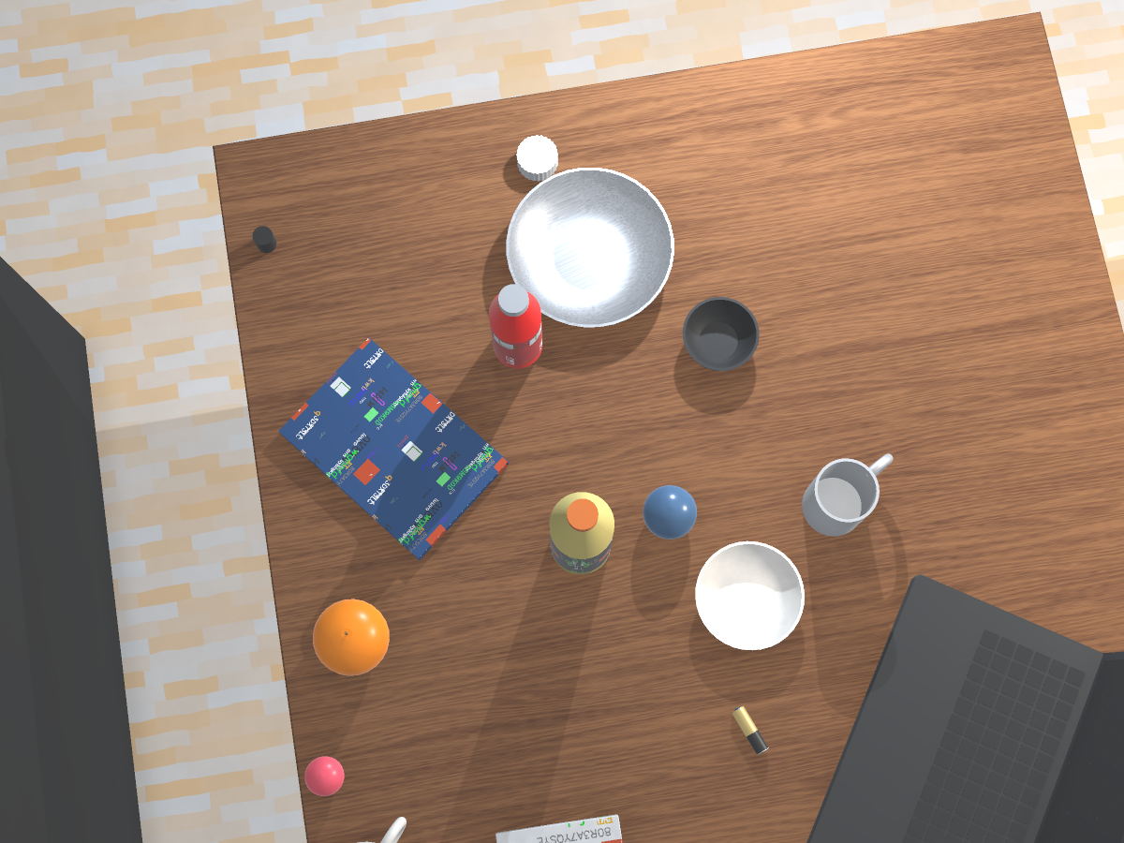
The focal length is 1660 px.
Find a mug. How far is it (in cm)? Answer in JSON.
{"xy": [842, 495], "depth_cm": 177.6}
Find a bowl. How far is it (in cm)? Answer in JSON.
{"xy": [590, 246], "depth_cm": 183.8}
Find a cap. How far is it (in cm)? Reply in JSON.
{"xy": [537, 157], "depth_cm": 184.2}
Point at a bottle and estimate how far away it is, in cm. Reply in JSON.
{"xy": [581, 532], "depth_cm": 160.0}
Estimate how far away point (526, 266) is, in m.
1.821
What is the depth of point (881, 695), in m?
1.721
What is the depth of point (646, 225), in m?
1.832
